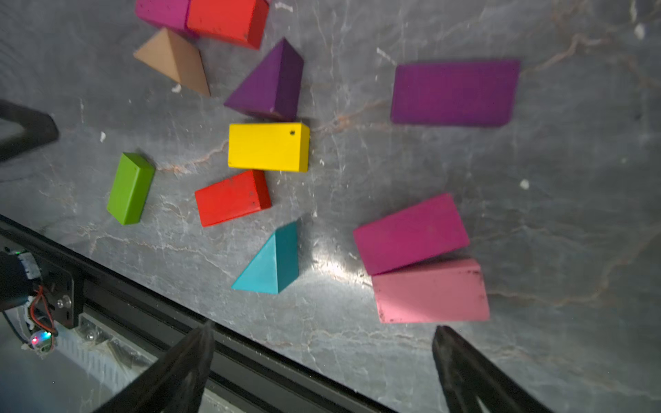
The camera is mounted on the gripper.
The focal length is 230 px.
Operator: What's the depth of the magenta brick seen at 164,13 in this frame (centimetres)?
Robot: 18.7 cm
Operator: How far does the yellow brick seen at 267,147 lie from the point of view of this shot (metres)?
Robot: 0.163 m
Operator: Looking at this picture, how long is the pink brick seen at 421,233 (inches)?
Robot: 2.4 in
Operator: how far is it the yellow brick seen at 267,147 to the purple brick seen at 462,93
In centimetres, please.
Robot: 12.1 cm
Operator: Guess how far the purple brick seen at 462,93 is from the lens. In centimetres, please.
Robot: 12.1 cm
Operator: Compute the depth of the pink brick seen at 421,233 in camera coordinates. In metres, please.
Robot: 0.134 m
